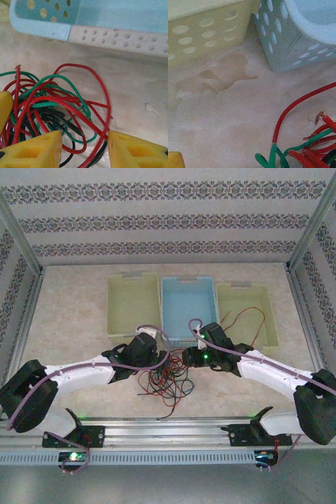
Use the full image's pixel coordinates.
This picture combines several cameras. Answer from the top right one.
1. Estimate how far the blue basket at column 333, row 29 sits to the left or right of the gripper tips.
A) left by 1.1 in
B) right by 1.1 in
B
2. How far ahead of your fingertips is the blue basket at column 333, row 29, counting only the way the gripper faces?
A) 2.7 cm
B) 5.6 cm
A
